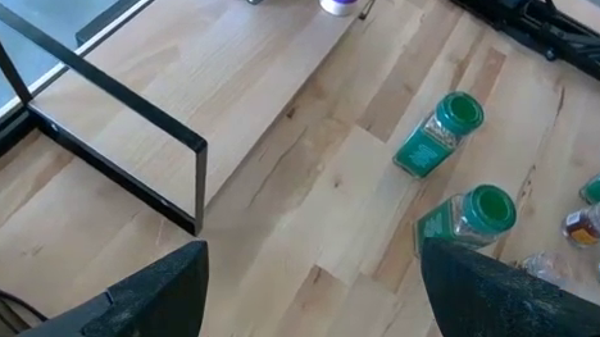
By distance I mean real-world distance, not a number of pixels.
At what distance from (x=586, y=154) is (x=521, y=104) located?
0.11 m

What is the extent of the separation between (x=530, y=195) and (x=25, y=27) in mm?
554

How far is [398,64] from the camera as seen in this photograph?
22.96 inches

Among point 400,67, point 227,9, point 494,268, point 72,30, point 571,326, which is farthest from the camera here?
point 72,30

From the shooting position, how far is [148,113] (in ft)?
0.82

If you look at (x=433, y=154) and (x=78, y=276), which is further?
(x=433, y=154)

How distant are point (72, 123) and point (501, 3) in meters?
0.63

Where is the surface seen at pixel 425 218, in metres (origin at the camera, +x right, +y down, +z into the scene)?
(0.131, 0.053, 0.447)

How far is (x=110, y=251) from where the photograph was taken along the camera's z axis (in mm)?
377

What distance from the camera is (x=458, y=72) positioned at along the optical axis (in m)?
0.60

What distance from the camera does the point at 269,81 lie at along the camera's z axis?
45.7cm

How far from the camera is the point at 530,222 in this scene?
1.687 feet

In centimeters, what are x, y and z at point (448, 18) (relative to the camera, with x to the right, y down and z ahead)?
(22.4, -22.8, 65.5)

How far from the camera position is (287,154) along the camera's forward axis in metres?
0.47

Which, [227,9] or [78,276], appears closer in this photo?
[78,276]

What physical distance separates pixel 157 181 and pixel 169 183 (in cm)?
1.2

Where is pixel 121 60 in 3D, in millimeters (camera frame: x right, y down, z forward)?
(-185, -111, 420)

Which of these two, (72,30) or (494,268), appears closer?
(494,268)

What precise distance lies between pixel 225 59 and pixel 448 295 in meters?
0.41

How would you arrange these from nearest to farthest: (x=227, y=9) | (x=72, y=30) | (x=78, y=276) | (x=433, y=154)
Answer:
(x=78, y=276)
(x=433, y=154)
(x=227, y=9)
(x=72, y=30)

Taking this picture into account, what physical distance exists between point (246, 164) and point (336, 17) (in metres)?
0.22

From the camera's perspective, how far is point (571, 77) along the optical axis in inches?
26.12

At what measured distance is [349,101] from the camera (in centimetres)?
53.1
